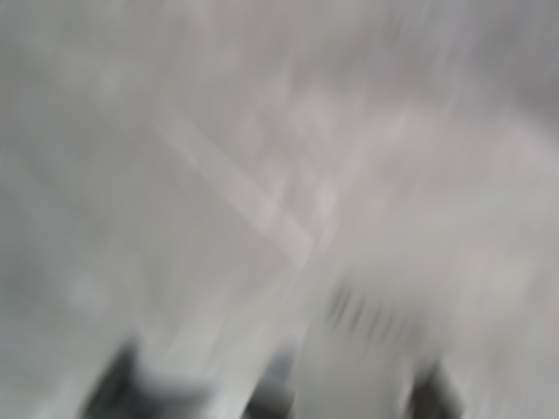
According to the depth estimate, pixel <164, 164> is 31.1 cm from the camera.
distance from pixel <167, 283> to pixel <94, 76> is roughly 16.9 cm
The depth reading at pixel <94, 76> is 32.9 cm.
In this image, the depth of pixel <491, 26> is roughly 27.6 cm.
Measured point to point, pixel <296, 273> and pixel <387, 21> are 20.2 cm apart.
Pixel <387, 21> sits 29.1 cm from the camera.
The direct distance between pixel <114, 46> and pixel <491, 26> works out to 31.3 cm.
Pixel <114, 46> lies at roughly 32.9 cm from the camera.
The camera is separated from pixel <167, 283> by 30.1 cm.
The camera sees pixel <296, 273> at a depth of 28.1 cm.
